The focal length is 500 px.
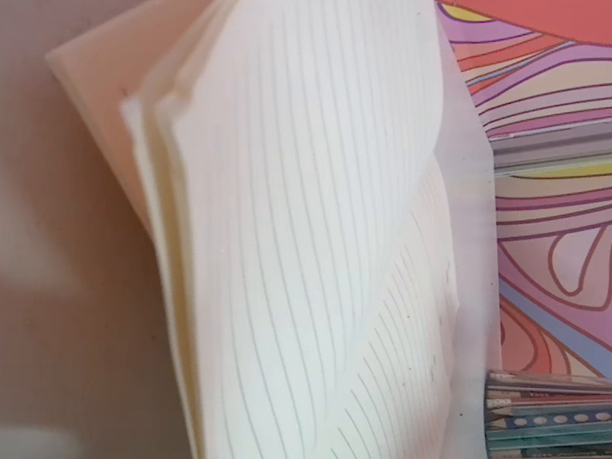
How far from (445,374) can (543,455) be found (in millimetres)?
177

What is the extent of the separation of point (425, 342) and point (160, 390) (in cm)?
19.4

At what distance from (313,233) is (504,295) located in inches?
22.93

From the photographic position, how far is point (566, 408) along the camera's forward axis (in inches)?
17.70

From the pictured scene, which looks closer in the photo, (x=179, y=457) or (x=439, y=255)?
(x=179, y=457)

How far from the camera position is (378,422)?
216 mm

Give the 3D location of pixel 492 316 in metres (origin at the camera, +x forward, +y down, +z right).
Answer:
(0.544, 0.081, 0.175)

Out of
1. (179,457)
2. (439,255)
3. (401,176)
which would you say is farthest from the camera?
(439,255)

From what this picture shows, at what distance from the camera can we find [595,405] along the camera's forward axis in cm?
44.6

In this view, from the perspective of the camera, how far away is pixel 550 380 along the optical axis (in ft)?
1.561

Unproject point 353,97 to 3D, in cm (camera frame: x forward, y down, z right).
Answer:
(15.9, -3.8, 1.2)

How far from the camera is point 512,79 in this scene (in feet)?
1.897

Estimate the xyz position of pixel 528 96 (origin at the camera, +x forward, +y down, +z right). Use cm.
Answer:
(60.6, -13.4, 23.0)

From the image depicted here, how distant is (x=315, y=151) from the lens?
136 millimetres

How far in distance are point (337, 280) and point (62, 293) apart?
0.087 meters

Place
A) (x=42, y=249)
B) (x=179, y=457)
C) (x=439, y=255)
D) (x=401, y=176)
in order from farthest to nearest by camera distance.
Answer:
(x=439, y=255) → (x=401, y=176) → (x=179, y=457) → (x=42, y=249)

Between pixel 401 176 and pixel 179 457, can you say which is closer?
pixel 179 457

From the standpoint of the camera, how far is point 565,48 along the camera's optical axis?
53.3cm

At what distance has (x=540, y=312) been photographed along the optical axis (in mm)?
645

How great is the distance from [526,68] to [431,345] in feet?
1.216

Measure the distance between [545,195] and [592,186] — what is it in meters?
0.047

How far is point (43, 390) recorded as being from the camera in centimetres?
8.3
